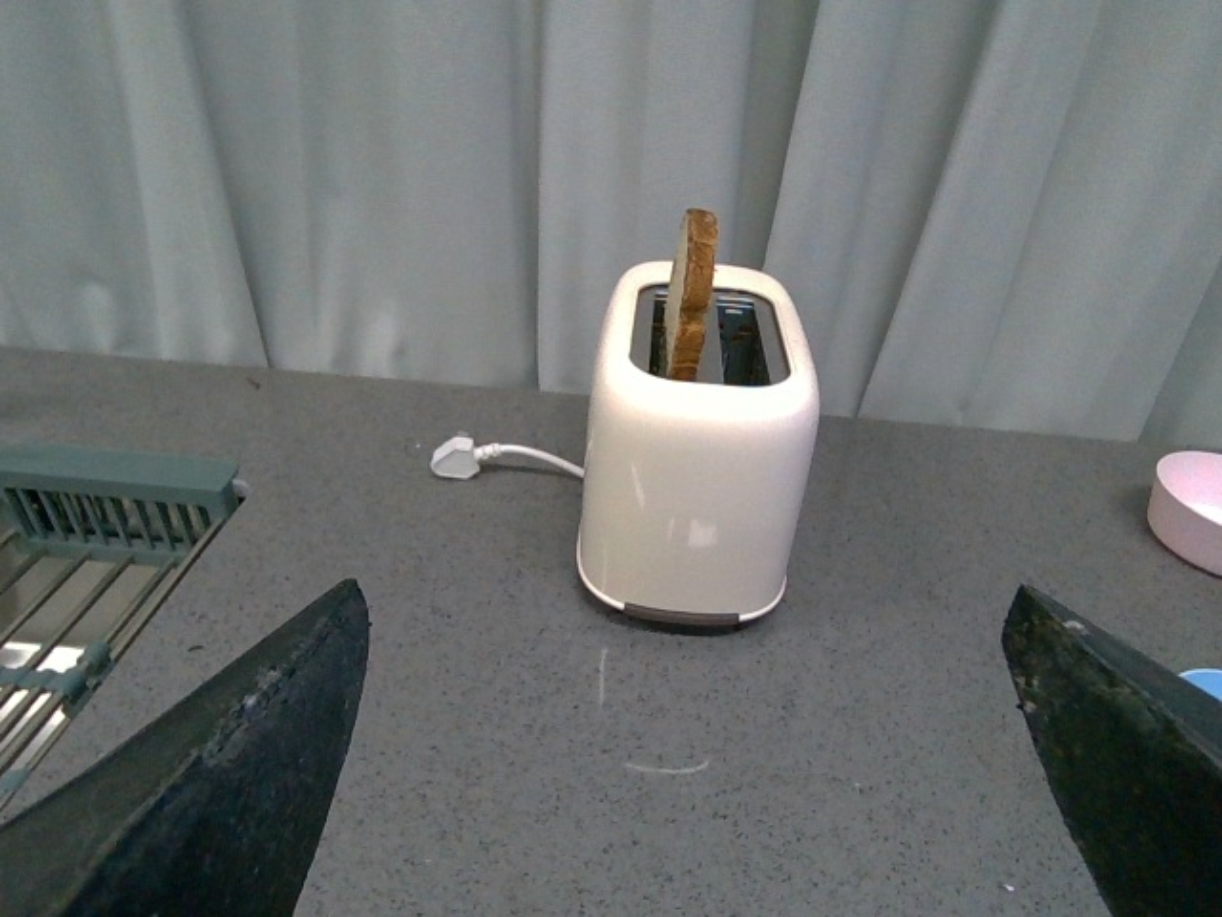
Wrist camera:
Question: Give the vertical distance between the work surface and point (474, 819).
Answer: 0.000 m

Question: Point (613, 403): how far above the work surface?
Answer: 0.154 m

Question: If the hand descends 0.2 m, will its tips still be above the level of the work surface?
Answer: Yep

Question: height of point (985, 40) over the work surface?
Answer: 0.319 m

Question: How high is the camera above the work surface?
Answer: 0.352 m

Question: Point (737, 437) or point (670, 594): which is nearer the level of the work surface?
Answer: Point (670, 594)

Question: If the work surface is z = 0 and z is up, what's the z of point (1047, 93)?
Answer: 0.288 m

